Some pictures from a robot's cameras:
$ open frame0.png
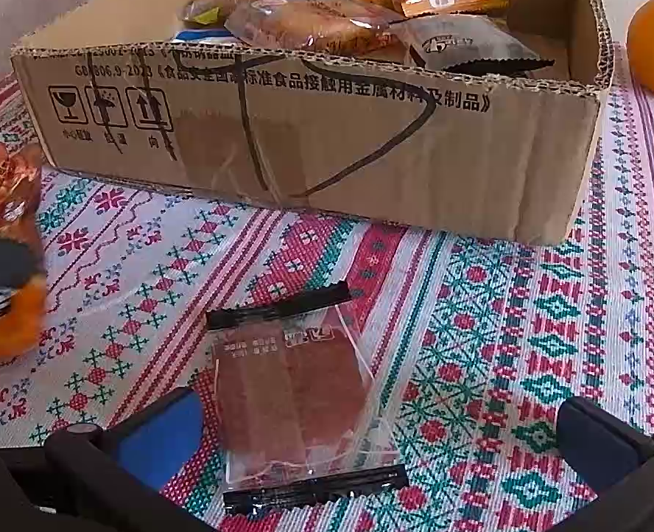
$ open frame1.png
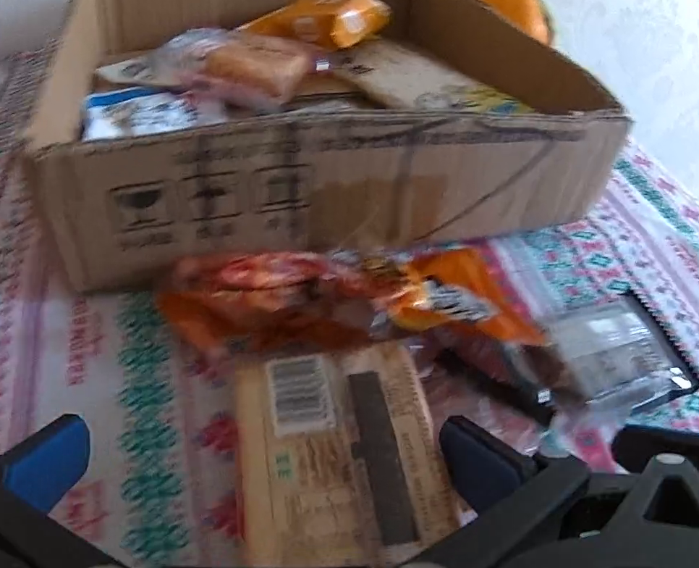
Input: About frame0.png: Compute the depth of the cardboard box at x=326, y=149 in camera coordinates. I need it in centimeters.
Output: Approximately 18.8 cm
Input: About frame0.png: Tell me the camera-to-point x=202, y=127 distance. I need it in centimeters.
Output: Approximately 20.1 cm
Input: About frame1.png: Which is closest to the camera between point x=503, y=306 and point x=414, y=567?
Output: Point x=414, y=567
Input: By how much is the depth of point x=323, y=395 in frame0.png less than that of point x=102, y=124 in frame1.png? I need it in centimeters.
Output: 7.6 cm
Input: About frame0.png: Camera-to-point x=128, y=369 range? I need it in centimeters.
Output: Approximately 17.1 cm
